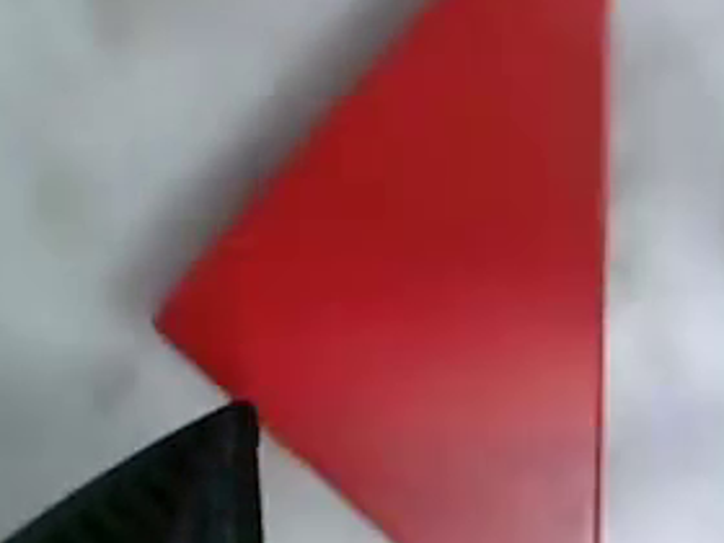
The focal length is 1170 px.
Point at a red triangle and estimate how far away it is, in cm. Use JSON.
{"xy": [399, 298], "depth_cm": 13.5}
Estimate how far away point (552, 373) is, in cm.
13.9
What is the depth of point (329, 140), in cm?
13.7
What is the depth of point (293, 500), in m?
0.16
